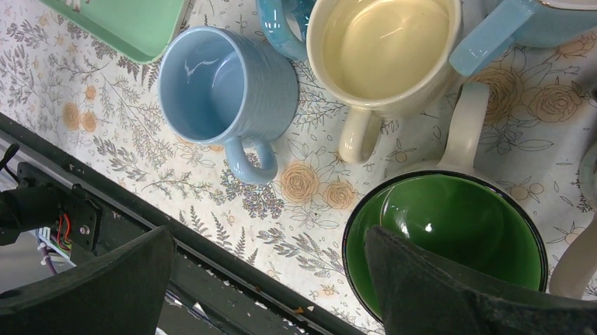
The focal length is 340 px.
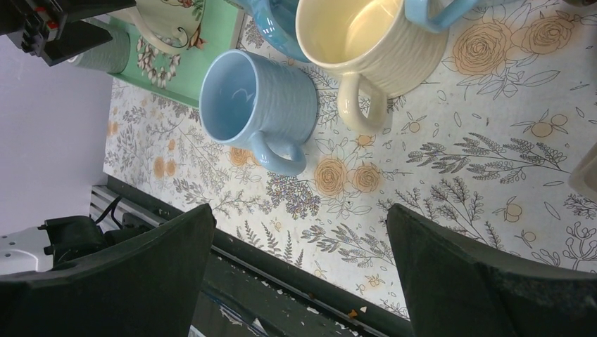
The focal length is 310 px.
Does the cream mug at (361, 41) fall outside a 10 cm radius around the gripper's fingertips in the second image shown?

Yes

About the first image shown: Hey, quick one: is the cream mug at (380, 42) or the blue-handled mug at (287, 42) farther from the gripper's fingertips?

The cream mug

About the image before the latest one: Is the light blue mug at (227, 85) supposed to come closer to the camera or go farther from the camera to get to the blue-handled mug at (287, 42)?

Closer

